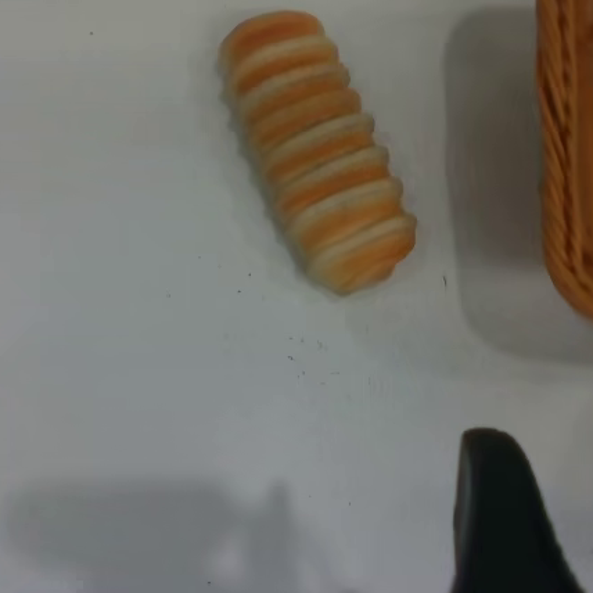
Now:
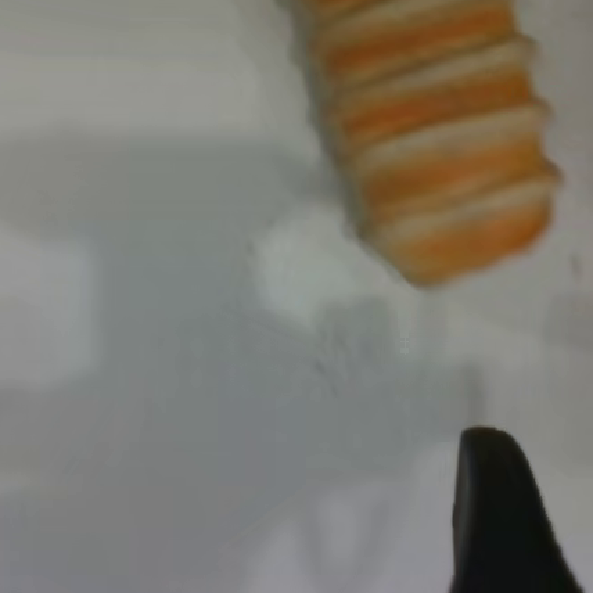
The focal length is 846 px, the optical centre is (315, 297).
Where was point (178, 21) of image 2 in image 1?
[181, 170]
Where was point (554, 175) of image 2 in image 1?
[412, 217]
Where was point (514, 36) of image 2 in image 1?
[373, 145]
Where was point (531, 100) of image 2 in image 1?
[387, 177]
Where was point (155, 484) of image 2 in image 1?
[198, 445]
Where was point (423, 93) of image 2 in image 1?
[324, 180]
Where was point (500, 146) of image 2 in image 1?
[373, 202]
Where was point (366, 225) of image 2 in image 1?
[304, 263]
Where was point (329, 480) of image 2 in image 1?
[310, 433]
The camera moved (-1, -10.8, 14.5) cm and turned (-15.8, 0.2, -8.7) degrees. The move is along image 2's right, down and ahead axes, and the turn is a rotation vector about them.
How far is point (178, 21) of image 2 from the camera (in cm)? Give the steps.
Same point in image 1: (181, 170)
Lens distortion: small
Without the rotation = (181, 170) rotated by (15.8, -0.2, 8.7) degrees = (207, -107)
Parallax in y = -107 - 21 = -128 px
Pixels from centre = -107 - 297 = -404 px
Depth = (focal length · move down - pixels from centre · move ahead) / parallax = (846 · (-10.8) - (-404) · 14.5) / (-128) = (-9136.8 - (-5858)) / (-128) = -3278.8 / (-128) = 25.6 cm
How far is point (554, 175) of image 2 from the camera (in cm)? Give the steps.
Same point in image 1: (412, 217)
Lens distortion: small
Without the rotation = (412, 217) rotated by (15.8, -0.2, 8.7) degrees = (445, -13)
Parallax in y = -13 - 175 = -188 px
Pixels from centre = -13 - 297 = -310 px
Depth = (focal length · move down - pixels from centre · move ahead) / parallax = (846 · (-10.8) - (-310) · 14.5) / (-188) = (-9136.8 - (-4495)) / (-188) = -4641.8 / (-188) = 24.7 cm
